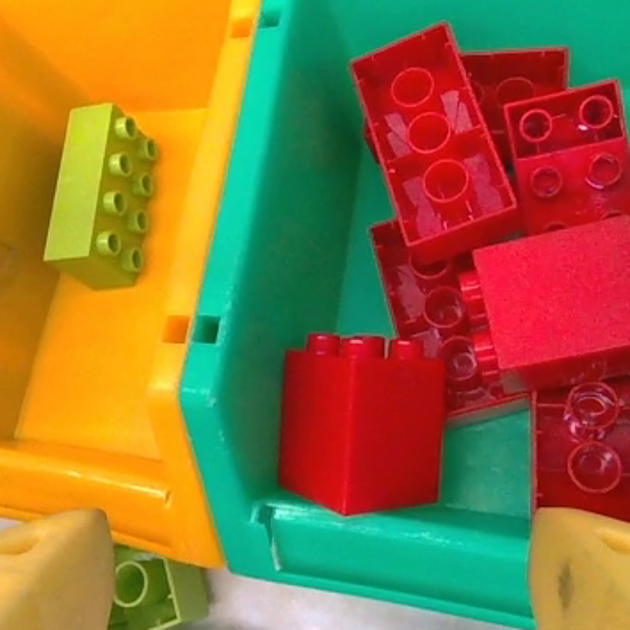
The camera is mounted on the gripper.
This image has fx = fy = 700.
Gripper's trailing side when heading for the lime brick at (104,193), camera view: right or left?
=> right
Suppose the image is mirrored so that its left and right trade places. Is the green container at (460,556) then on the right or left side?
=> left
